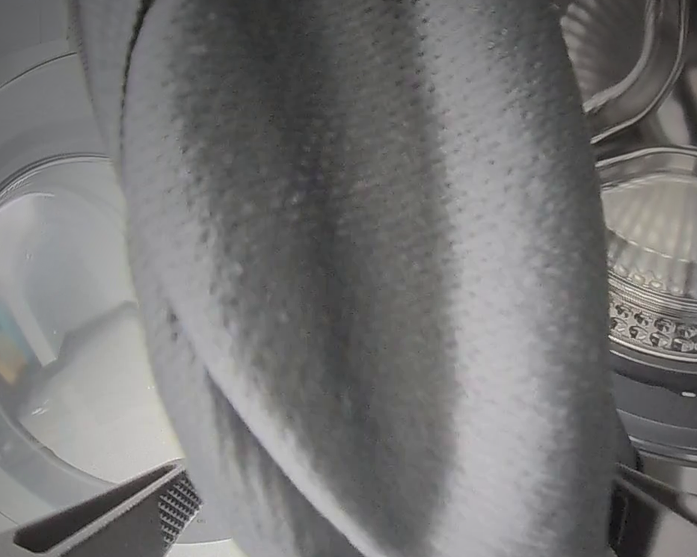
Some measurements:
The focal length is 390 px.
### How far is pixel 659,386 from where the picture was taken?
About 22.5cm.

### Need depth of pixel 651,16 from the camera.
About 27.3cm.

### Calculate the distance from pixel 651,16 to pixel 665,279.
About 29.3cm.

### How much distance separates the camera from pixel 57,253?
About 26.3cm.

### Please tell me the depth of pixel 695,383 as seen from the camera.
About 20.6cm.

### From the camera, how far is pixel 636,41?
About 29.7cm.

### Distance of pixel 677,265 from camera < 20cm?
No.

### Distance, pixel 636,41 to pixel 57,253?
About 57.0cm.

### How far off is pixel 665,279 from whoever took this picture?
About 36.6cm.

